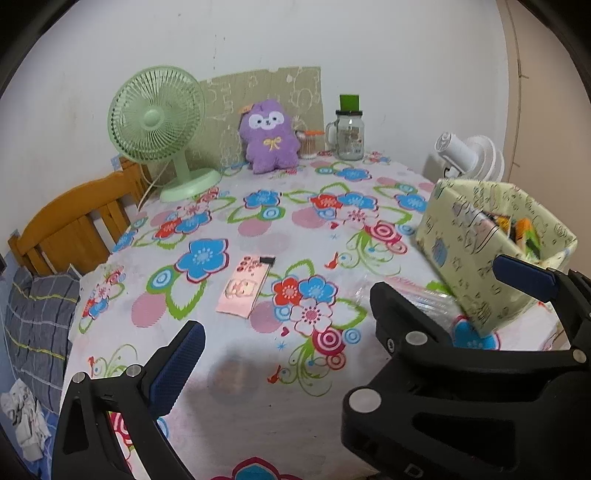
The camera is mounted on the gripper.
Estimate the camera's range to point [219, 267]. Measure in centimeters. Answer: Maybe 27.8 cm.
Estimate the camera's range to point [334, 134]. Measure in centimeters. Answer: Maybe 54.6 cm.
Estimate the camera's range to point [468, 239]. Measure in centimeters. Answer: Maybe 17.1 cm.
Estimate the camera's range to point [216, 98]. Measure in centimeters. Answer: Maybe 48.9 cm.
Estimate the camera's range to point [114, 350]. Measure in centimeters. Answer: Maybe 18.4 cm.
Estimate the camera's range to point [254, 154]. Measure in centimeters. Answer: Maybe 50.7 cm.
